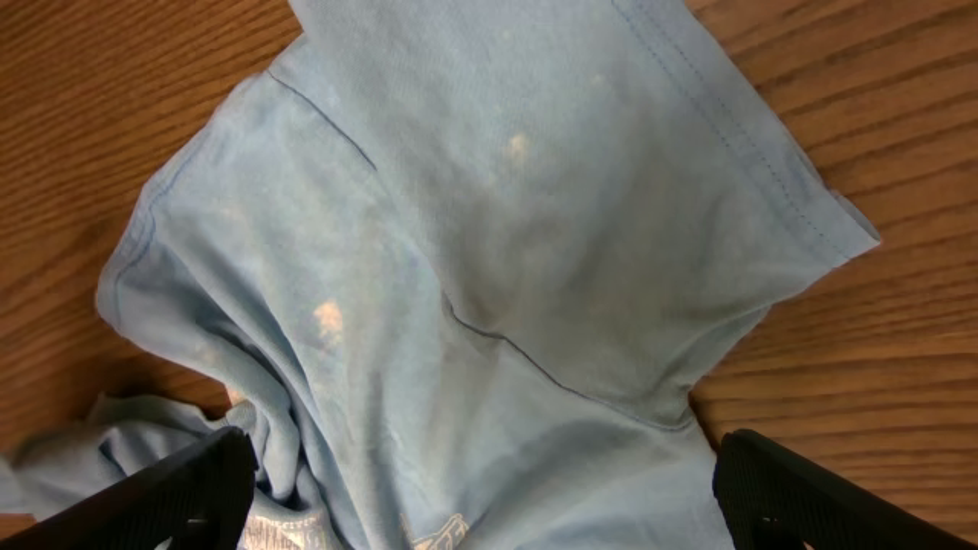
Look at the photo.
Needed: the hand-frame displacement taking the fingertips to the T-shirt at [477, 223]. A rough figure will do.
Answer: 0 cm left, 1 cm up and 10 cm forward
